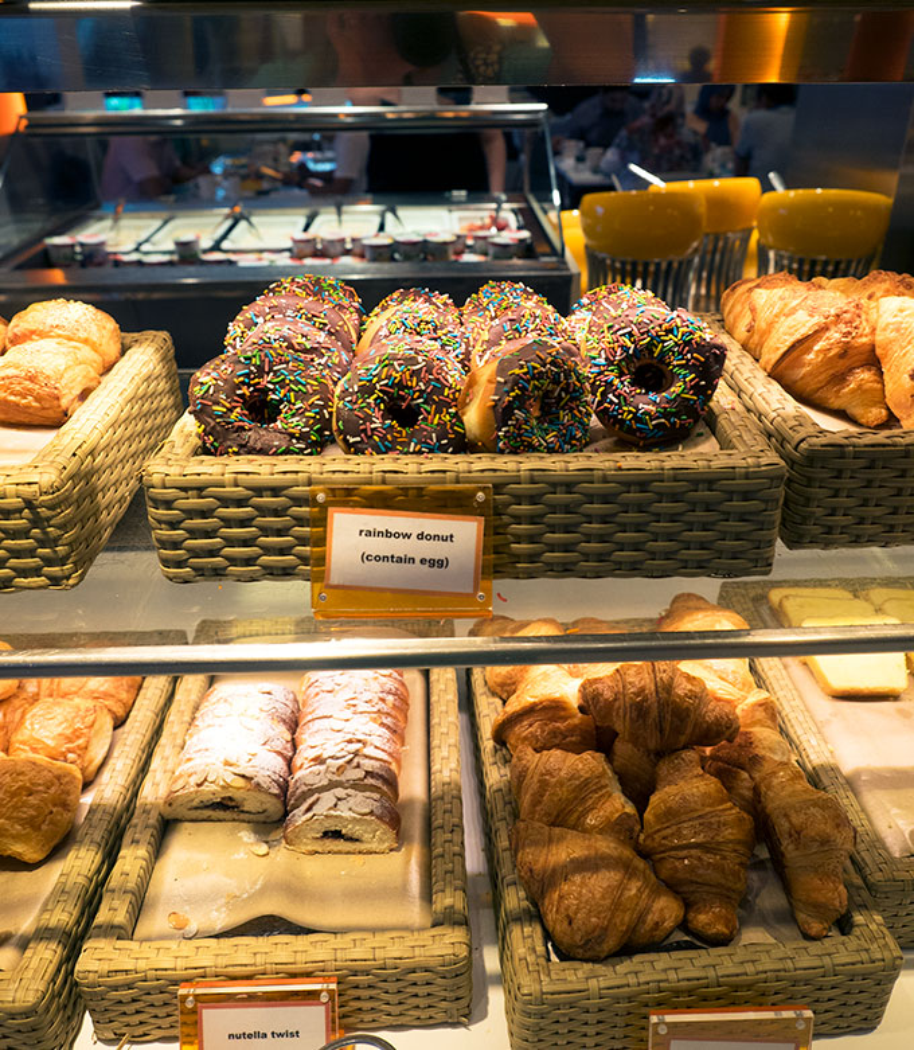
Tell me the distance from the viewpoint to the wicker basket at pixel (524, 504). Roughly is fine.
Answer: About 83 centimetres from the camera.
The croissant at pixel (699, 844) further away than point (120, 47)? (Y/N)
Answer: Y
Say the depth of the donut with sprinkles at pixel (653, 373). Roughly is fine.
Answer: That's 88 centimetres.
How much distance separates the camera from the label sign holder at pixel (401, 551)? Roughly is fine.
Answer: 81 centimetres.
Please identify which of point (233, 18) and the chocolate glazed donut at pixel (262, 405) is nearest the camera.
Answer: Point (233, 18) is in front.
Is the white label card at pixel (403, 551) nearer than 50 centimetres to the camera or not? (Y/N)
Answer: N
